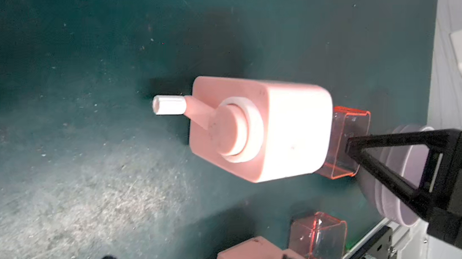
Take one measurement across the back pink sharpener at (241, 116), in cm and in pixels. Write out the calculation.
Physical size ≈ 5.3 cm
Opposite edges: (237, 175), (244, 79)
Size in the image = √((244 - 237)² + (175 - 79)²) = 96 px
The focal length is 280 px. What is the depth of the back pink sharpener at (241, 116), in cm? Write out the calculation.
Depth = focal length · physical size / size in the image = 280 · 5.3 / 96 = 15.5 cm
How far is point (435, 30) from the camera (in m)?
0.502
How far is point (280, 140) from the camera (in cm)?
15.6
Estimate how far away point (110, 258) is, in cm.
9.2
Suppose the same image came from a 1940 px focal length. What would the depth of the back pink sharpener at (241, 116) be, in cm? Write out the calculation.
Depth = focal length · physical size / size in the image = 1940 · 5.3 / 96 = 107.1 cm
